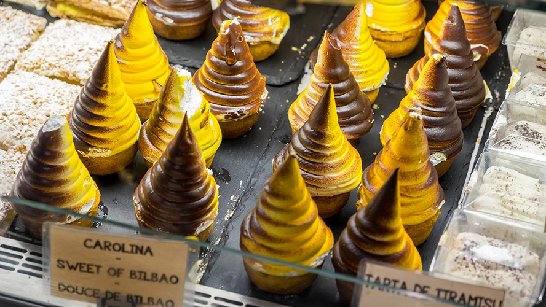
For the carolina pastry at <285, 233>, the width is 6.8cm.
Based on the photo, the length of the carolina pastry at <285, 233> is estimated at 10.3cm.
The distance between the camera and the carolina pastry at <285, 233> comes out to 69.4cm.
